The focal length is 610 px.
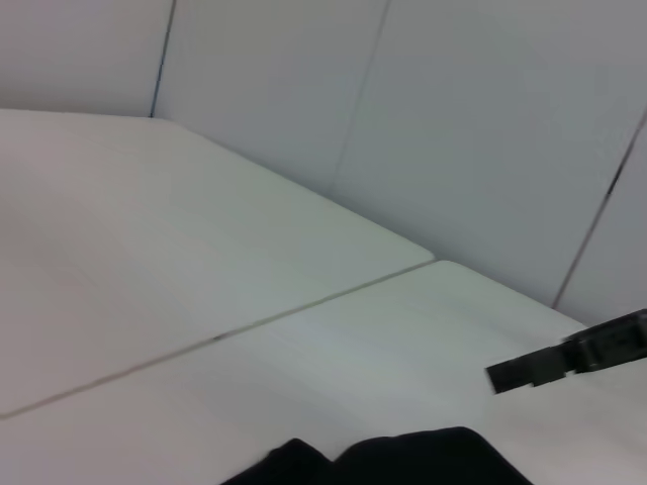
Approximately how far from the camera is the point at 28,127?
2.713ft

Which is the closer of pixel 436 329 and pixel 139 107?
pixel 436 329

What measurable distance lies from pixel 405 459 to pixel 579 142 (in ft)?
1.707

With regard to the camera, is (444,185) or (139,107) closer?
(444,185)

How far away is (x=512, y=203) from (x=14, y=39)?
0.706 m

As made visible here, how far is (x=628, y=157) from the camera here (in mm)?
739

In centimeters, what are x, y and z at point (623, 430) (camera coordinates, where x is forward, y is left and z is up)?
(55.4, -27.3, -16.5)

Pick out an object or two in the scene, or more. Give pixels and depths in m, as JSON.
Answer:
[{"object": "shirt", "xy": [384, 461], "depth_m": 0.400}]

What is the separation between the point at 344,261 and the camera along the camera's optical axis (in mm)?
734

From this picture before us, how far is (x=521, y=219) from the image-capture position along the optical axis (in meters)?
0.821

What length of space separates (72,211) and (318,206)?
375 mm

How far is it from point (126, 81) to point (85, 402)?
777 mm

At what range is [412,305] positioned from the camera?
2.212ft

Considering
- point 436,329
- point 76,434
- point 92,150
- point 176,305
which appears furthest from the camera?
point 92,150

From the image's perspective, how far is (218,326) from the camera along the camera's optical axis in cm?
50.3

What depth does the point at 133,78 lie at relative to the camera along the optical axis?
104.3 cm

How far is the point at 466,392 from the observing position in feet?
1.748

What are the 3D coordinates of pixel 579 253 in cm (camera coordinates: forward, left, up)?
(78.9, -33.4, -0.9)
